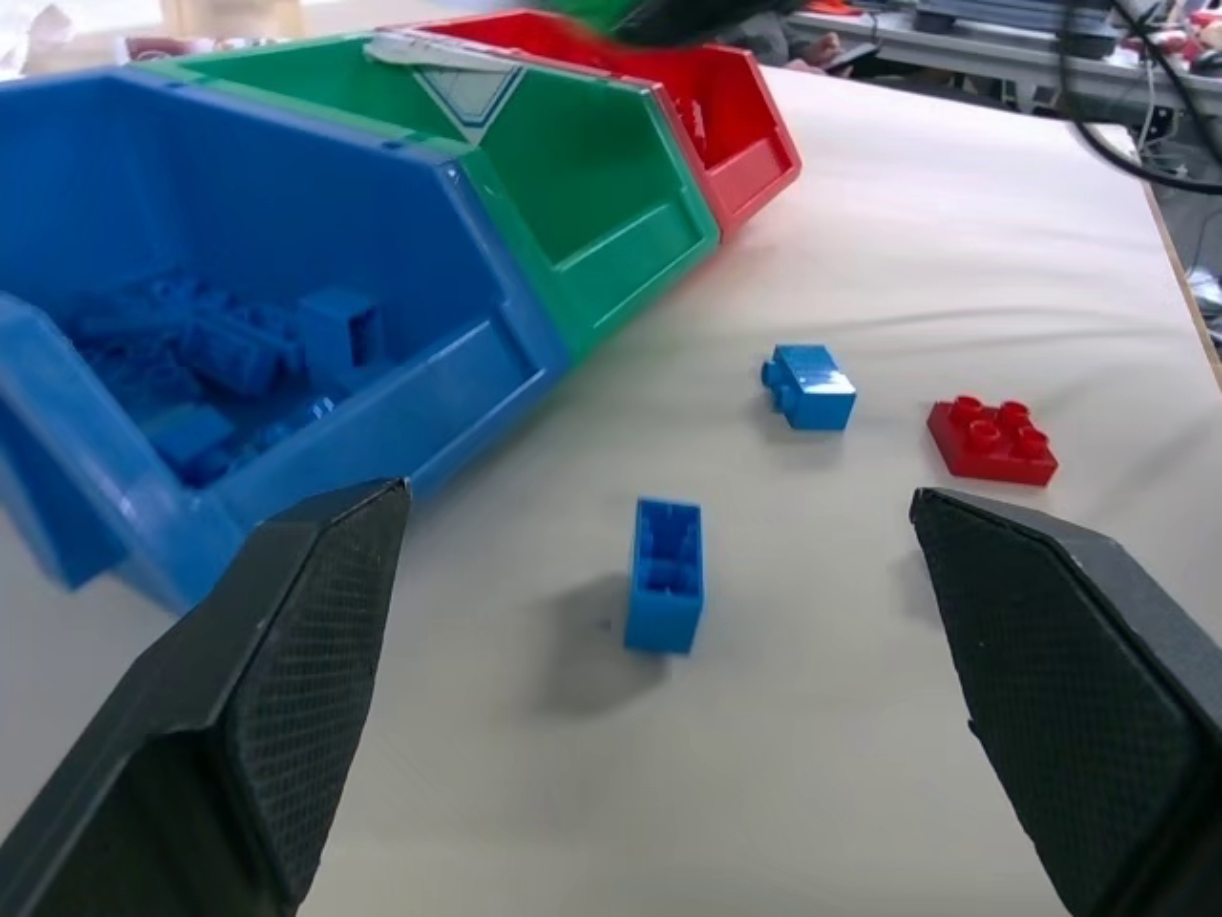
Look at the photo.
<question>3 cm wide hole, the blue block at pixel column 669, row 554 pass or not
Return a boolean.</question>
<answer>true</answer>
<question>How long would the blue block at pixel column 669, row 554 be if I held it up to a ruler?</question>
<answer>4 cm</answer>
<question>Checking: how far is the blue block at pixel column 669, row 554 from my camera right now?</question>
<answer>18 cm</answer>
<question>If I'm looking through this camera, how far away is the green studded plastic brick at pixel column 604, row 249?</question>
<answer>25 cm</answer>
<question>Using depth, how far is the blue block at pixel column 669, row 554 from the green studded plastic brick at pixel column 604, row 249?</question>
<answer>11 cm</answer>
